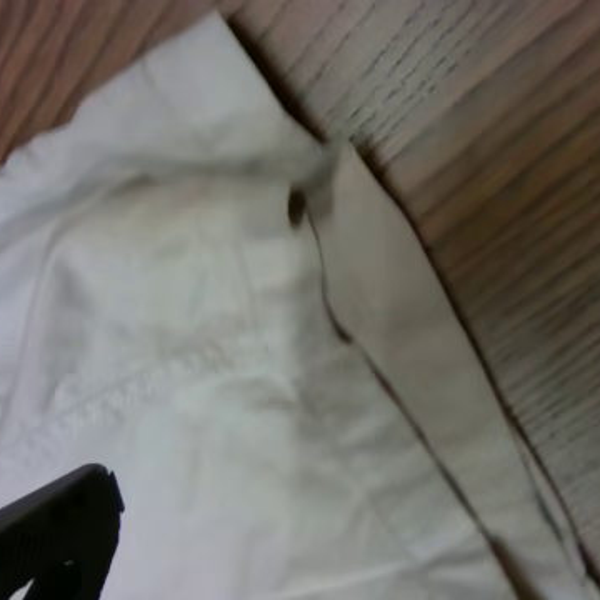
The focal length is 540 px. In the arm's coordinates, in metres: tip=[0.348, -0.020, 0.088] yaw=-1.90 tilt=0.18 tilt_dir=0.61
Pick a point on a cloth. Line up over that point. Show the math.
Cloth: at (102, 315)
Where the gripper would land: (410, 316)
Offset right in the image ≈ -0.116 m
Offset up in the image ≈ -0.008 m
Image right, in the arm's axes = (cos(yaw), sin(yaw)) = (cos(-1.90), sin(-1.90)) = (-0.323, -0.946)
Image up, in the arm's axes = (-sin(yaw), cos(yaw)) = (0.946, -0.323)
Move = offset right × image right + offset up × image up = -0.116 × (-0.323, -0.946) + (-0.008) × (0.946, -0.323) = (0.030, 0.112) m
Target = tip + move = (0.348, -0.020) + (0.030, 0.112) = (0.378, 0.092) m
Distance to move = √(0.030² + 0.112²) = 0.116 m
Lined up already (within 0.02 m)? 0.116 ≥ 0.02, so no
